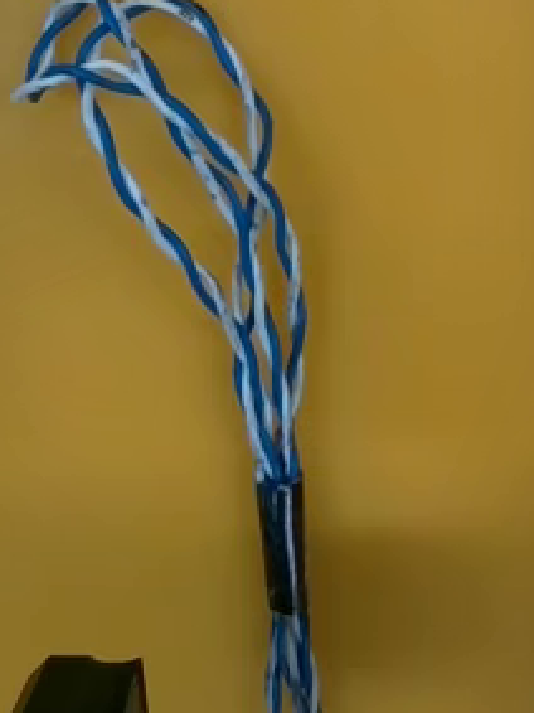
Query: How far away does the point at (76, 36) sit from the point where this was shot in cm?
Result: 11.2
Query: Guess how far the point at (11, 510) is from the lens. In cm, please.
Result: 13.9
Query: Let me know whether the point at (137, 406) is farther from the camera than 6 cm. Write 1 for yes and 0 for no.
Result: 1
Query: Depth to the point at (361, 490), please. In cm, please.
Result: 13.4
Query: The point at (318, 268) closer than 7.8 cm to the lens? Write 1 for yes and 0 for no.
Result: 0
